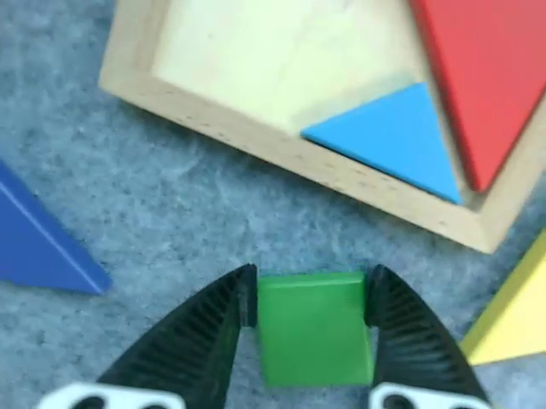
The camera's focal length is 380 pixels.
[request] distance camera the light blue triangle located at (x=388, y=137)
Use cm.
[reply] 10.1 centimeters
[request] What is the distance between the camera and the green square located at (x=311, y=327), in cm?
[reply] 11.5 centimeters
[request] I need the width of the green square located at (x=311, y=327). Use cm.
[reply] 3.3 centimeters
